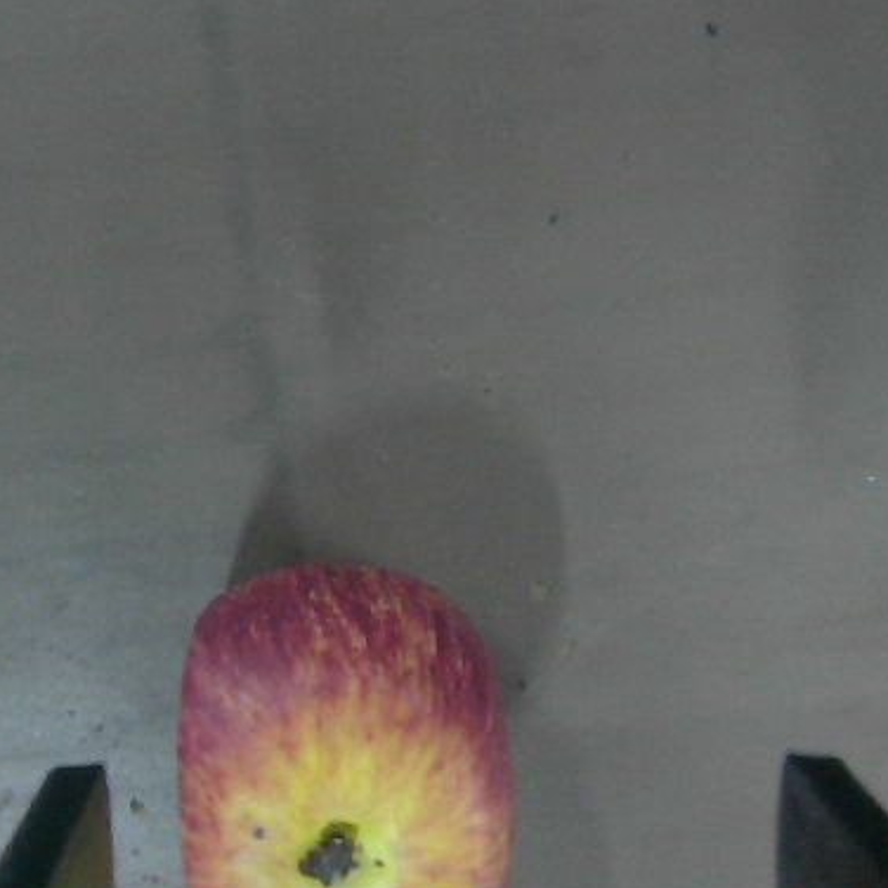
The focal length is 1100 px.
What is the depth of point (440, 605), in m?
0.199
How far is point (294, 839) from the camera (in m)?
0.172
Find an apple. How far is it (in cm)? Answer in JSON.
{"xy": [343, 747], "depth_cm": 17.2}
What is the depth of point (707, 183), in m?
0.220
